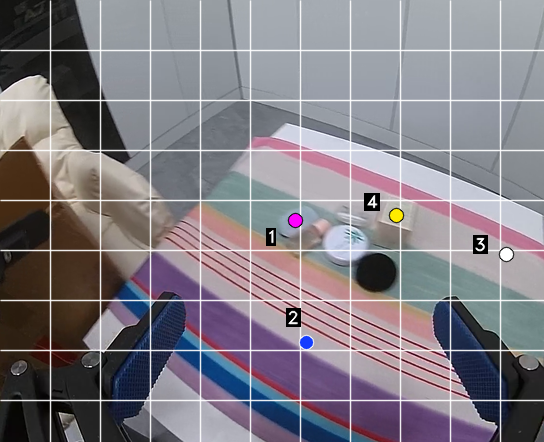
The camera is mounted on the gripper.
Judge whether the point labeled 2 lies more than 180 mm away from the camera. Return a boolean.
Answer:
true
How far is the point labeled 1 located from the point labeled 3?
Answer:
The point labeled 1 and the point labeled 3 sit about 319 mm from each other.
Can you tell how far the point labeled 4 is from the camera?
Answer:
The z-distance from the camera to the point labeled 4 is 347 mm.
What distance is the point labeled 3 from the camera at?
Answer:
The camera sees the point labeled 3 at a depth of 334 mm.
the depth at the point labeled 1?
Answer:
Along the camera's viewing axis, the point labeled 1 is 411 mm out.
